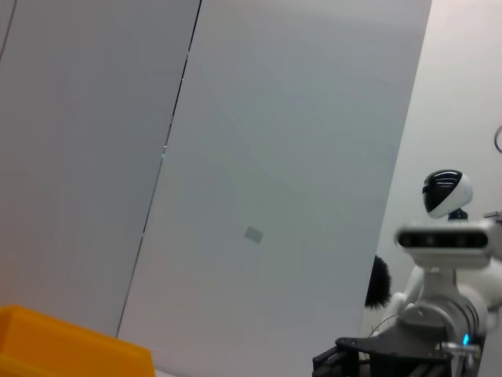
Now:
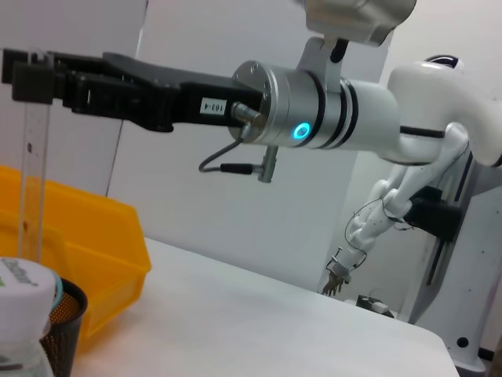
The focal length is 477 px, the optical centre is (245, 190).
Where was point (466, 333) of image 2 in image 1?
out of view
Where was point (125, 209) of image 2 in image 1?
[139, 351]
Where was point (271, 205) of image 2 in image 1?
[285, 334]
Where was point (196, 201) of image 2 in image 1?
[209, 330]
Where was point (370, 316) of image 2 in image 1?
out of view
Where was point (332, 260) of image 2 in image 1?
out of view
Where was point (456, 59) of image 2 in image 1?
[459, 173]
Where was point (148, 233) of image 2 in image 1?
[160, 365]
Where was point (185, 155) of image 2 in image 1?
[199, 283]
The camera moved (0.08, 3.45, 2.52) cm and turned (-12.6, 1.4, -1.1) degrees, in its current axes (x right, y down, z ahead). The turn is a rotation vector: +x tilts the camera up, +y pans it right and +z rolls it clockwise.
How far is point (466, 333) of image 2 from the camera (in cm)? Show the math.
In image 1: out of view, so can't triangulate
Depth ≈ 192.0 cm
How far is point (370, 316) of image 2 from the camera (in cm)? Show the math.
In image 1: out of view, so can't triangulate
Depth ≈ 74.3 cm
